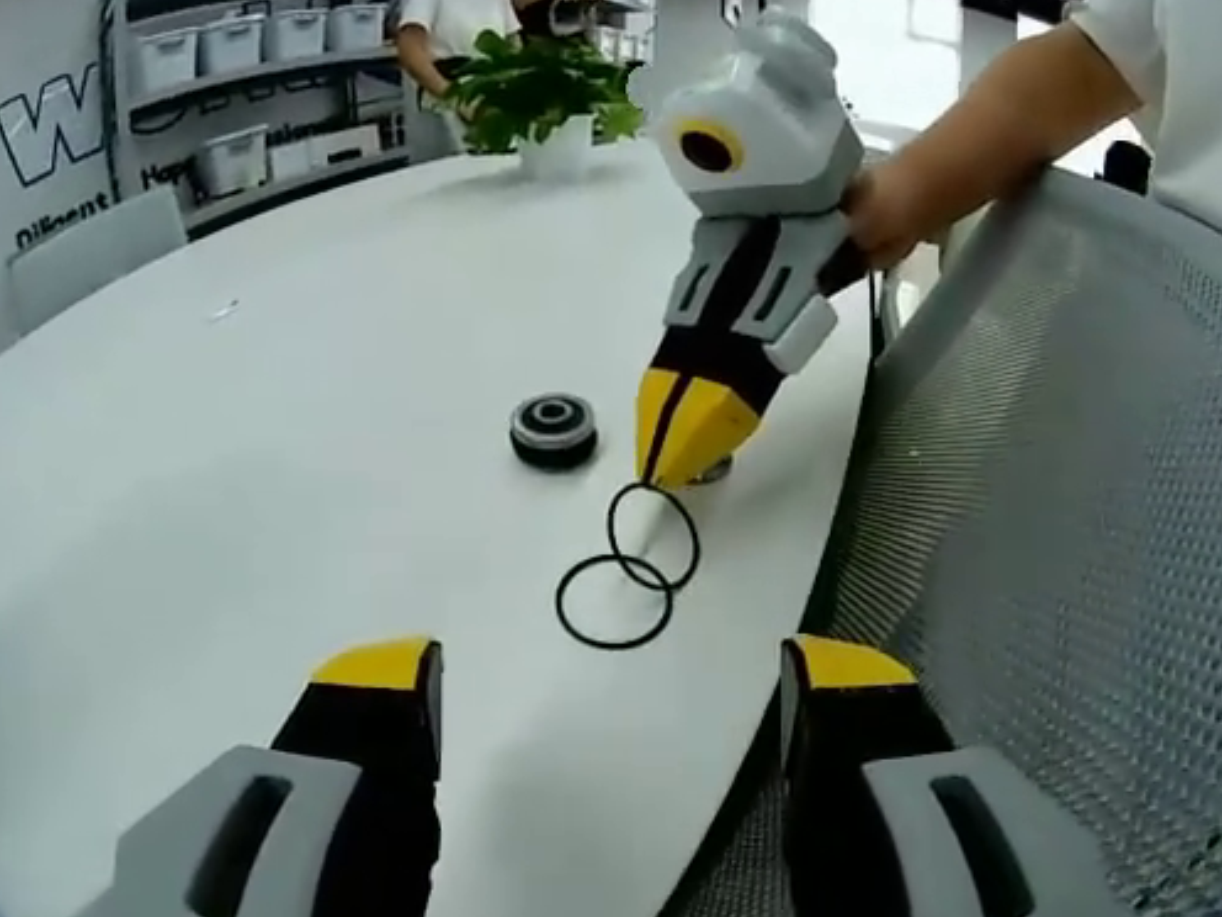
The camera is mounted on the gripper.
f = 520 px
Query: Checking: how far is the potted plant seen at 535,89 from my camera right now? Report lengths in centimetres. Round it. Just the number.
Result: 77
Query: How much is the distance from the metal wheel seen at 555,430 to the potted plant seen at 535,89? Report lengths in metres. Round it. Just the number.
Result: 0.78
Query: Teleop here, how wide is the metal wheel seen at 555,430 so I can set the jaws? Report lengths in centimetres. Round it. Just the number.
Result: 4
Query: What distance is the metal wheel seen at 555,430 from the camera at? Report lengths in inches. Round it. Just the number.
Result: 10
